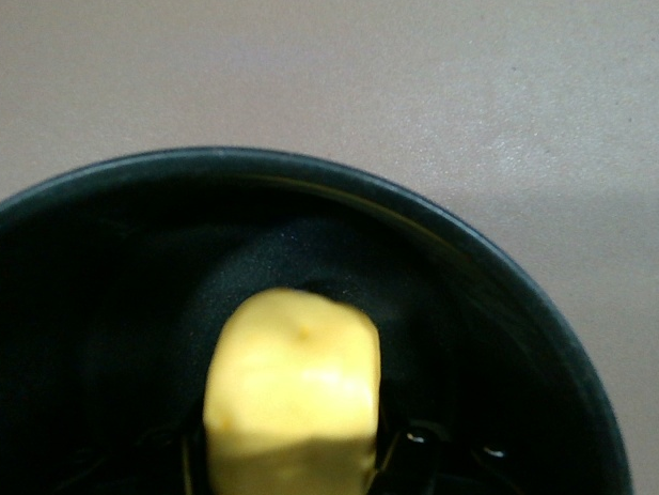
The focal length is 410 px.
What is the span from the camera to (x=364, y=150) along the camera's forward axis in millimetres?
164

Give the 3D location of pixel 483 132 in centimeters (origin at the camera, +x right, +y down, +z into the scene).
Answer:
(6.1, -4.6, 16.4)

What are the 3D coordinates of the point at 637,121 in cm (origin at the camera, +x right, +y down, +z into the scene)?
(12.3, -5.0, 16.4)

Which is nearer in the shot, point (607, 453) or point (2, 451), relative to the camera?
point (607, 453)

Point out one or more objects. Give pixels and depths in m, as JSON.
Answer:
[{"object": "yellow potato", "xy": [294, 401], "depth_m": 0.115}]

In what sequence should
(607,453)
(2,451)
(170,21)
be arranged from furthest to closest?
(170,21) > (2,451) > (607,453)

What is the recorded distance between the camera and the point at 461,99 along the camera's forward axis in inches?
6.40

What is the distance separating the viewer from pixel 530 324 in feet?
0.342

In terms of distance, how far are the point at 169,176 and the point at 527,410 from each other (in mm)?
116

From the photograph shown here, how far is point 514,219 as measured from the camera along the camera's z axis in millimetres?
167

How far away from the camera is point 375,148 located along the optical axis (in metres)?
0.163

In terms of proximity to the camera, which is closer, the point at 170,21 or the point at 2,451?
the point at 2,451

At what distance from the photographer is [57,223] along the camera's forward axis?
0.102 m

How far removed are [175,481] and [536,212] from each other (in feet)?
0.509

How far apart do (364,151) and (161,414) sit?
0.131 metres

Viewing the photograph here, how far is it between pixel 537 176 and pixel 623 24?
6.7cm

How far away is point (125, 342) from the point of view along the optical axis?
0.158m

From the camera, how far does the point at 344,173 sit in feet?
0.310
